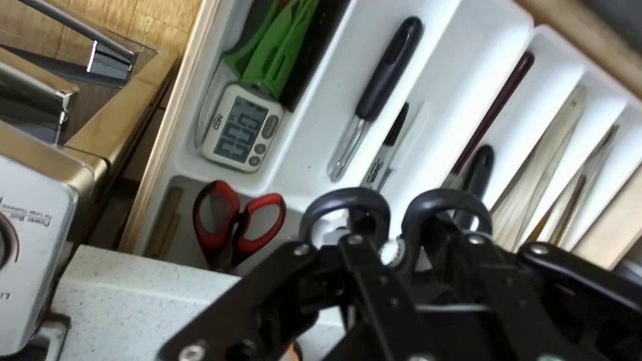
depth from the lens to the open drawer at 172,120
286 millimeters
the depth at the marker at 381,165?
443 millimeters
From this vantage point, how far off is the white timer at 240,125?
367 millimeters
